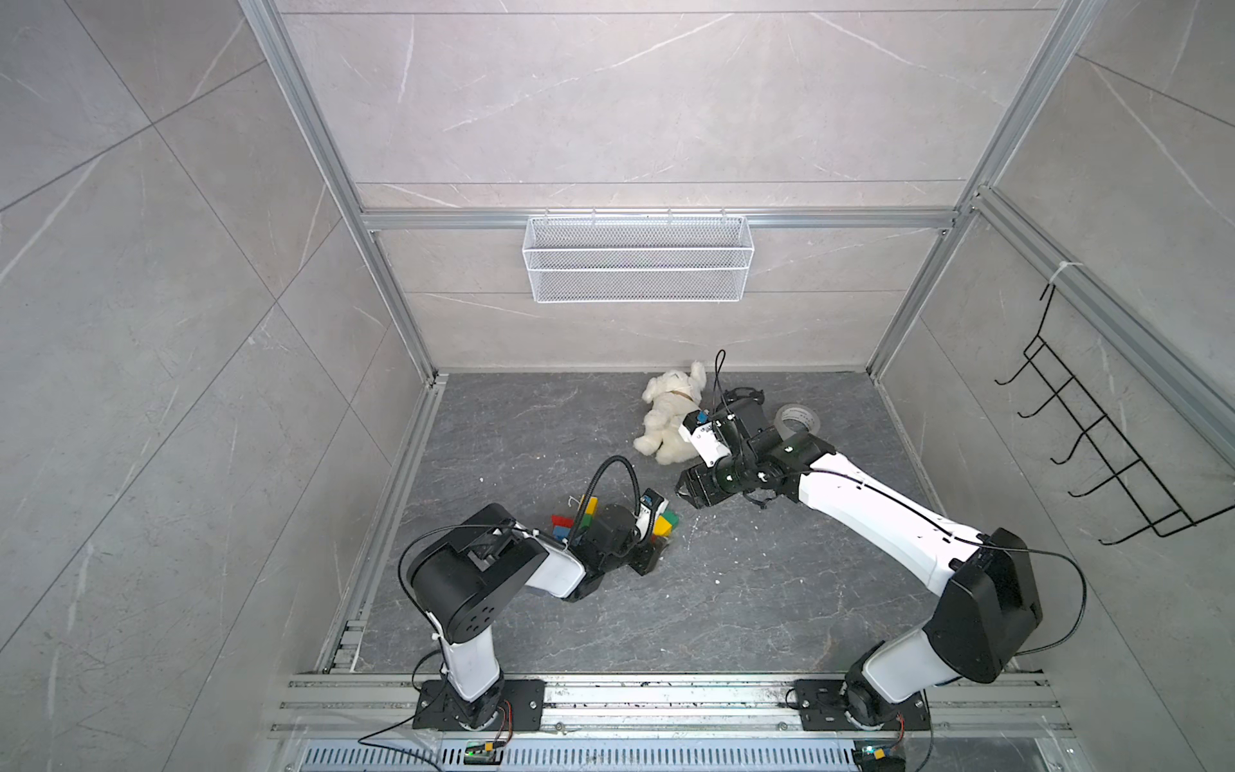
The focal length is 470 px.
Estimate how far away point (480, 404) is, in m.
1.165
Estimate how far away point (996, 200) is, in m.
0.847
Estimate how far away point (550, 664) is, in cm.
79.6
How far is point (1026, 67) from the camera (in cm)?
75.7
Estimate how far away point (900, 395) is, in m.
1.192
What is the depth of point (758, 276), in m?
1.051
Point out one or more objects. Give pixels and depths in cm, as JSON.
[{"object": "aluminium mounting rail", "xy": [961, 706], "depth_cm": 76.3}, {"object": "white plush dog toy", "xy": [669, 393], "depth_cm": 107.2}, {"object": "black wire hook rack", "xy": [1165, 516], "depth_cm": 58.8}]
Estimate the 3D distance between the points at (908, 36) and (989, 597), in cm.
81.8
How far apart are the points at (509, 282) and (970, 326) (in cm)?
97.7
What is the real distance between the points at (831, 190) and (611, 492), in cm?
74.6
